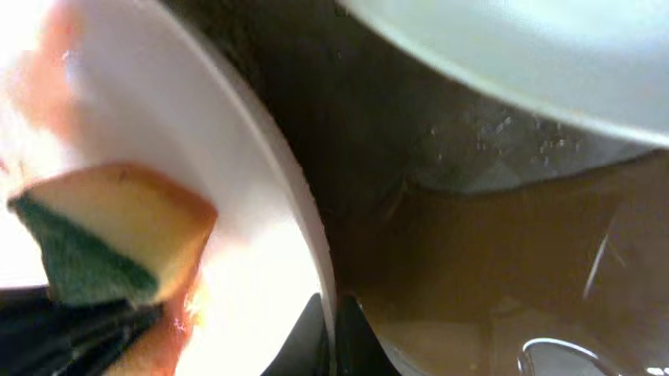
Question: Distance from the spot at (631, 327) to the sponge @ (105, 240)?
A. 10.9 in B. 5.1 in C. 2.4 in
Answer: B

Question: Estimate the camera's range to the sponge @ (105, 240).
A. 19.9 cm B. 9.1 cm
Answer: B

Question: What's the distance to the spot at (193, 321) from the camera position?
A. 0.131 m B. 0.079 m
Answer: A

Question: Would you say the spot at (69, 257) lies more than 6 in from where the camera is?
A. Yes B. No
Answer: B

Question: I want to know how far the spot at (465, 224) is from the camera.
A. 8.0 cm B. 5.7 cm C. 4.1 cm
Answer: A

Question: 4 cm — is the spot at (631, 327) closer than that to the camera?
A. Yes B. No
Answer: B

